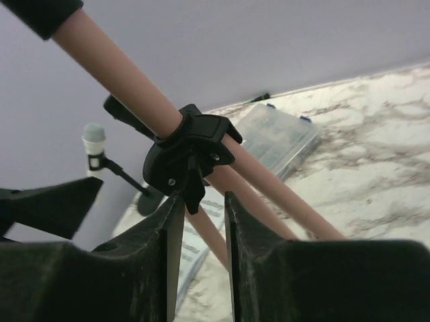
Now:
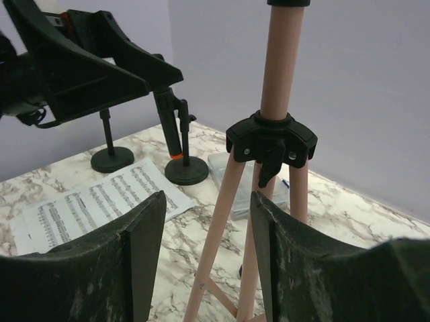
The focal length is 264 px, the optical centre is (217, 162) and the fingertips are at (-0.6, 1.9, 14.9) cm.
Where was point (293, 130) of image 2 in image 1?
[194, 132]
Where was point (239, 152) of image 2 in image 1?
[165, 187]
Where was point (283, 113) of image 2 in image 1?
[174, 120]
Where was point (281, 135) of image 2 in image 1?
[187, 145]
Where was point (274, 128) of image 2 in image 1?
[175, 143]
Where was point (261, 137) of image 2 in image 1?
[170, 162]
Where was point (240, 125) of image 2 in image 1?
[147, 162]
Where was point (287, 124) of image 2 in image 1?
[185, 130]
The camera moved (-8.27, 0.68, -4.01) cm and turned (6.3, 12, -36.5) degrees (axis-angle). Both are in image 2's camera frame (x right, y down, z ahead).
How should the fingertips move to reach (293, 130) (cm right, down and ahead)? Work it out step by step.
Match in image 1: (194, 132)
Lens distortion: small
Corrected for the turn = (194, 132) rotated by (-6.3, -12, 36.5) degrees = (155, 133)
Disparity in x = 155 − 293 = -138 px
Pixels from centre = 155 − 217 = -62 px
Depth = (focal length × move right − pixels from centre × move ahead) ÷ disparity = (264 × (-8.27) − (-62) × (-4.01)) ÷ (-138) = (-2183.28 − 248.62) ÷ (-138) = -2431.9 ÷ (-138) = 17.6 cm
Right of the camera = (x − centre x) × depth ÷ focal length = (293 − 217) × 17.6 ÷ 264 = 5.1 cm
Down from the camera = (y − centre y) × depth ÷ focal length = (130 − 162) × 17.6 ÷ 264 = -2.1 cm
From the fingertips = (right, down, depth) − fingertips = (5.1, -2.1, 17.6) − (-0.6, 1.9, 14.9) = (5.7, -4.0, 2.7) cm
Between the fingers? no
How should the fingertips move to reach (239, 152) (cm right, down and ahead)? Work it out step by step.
Match in image 1: (165, 187)
Lens distortion: small
Corrected for the turn = (165, 187) rotated by (-6.3, -12, 36.5) degrees = (93, 161)
Disparity in x = 93 − 239 = -146 px
Pixels from centre = 93 − 217 = -124 px
Depth = (focal length × move right − pixels from centre × move ahead) ÷ disparity = (264 × (-8.27) − (-124) × (-4.01)) ÷ (-146) = (-2183.28 − 497.24) ÷ (-146) = -2680.52 ÷ (-146) = 18.4 cm
Right of the camera = (x − centre x) × depth ÷ focal length = (239 − 217) × 18.4 ÷ 264 = 1.5 cm
Down from the camera = (y − centre y) × depth ÷ focal length = (152 − 162) × 18.4 ÷ 264 = -0.7 cm
From the fingertips = (right, down, depth) − fingertips = (1.5, -0.7, 18.4) − (-0.6, 1.9, 14.9) = (2.1, -2.6, 3.5) cm
Between the fingers? no
